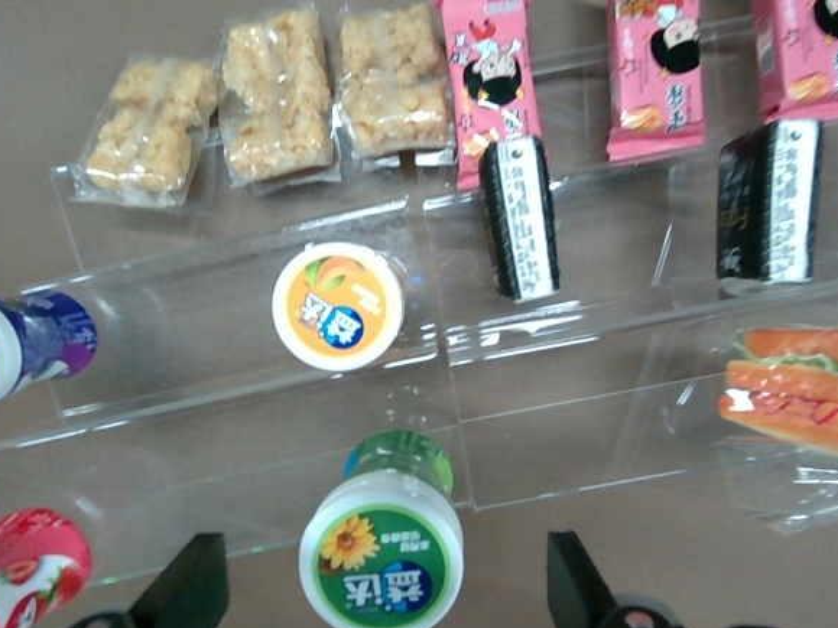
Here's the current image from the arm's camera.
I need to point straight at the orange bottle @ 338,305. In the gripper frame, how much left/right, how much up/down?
0.028 m to the left and 0.060 m up

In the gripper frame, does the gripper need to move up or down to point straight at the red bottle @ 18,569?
down

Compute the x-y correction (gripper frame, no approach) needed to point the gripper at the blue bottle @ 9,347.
0.178 m to the left and 0.041 m up

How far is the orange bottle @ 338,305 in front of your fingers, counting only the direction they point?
~0.089 m

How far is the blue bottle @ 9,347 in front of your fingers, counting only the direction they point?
~0.097 m

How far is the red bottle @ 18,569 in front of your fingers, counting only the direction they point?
~0.069 m

